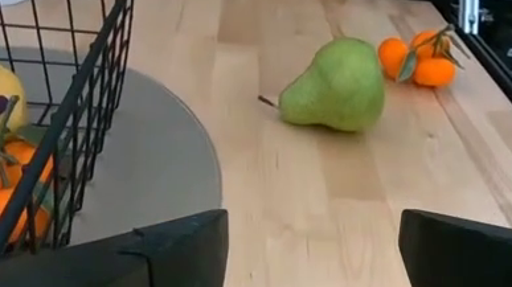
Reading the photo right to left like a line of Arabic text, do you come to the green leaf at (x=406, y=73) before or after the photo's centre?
Before
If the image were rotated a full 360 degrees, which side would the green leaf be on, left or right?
Right
